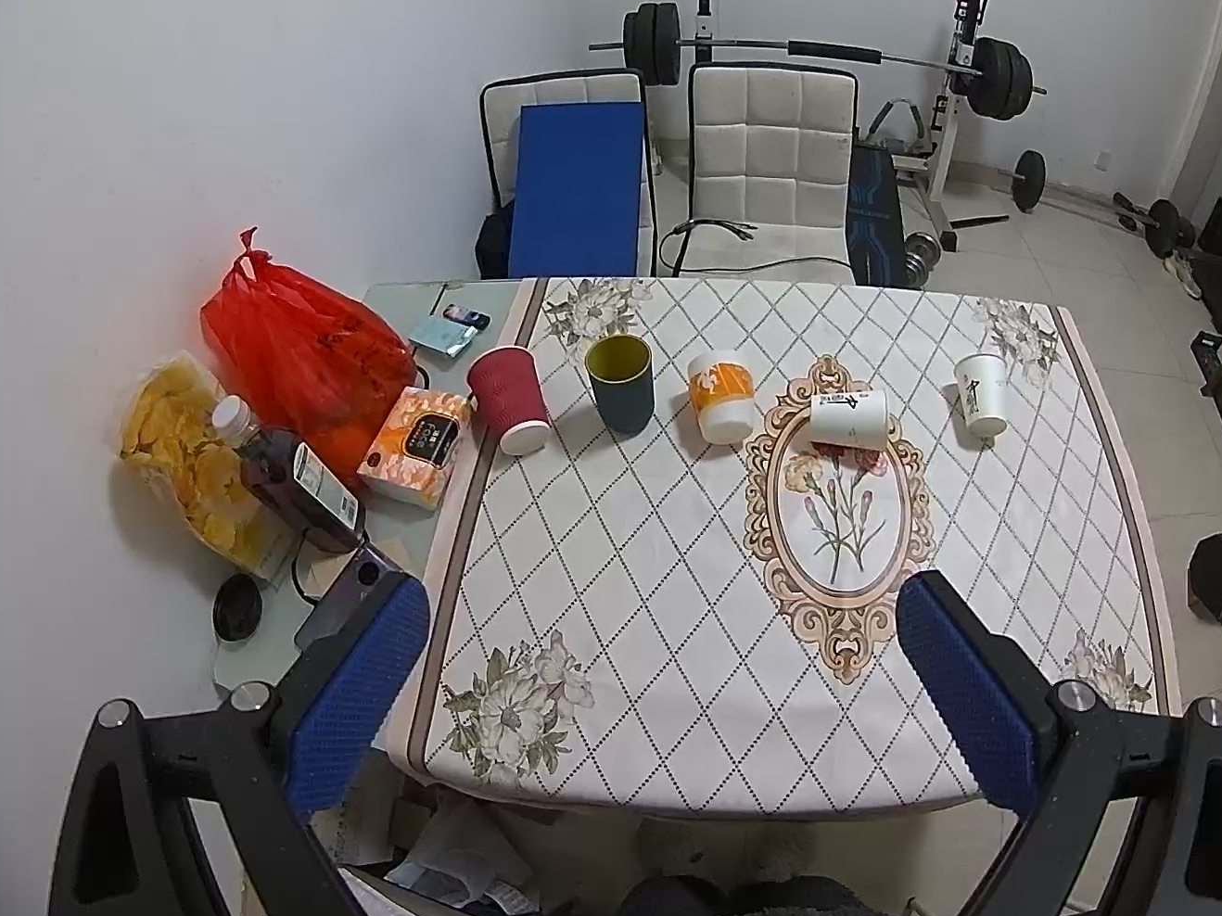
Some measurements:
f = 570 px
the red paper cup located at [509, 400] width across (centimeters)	8
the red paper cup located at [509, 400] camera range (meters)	0.65
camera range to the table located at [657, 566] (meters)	0.59
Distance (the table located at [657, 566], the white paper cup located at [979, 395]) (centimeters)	44
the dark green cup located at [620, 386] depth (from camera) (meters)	0.61
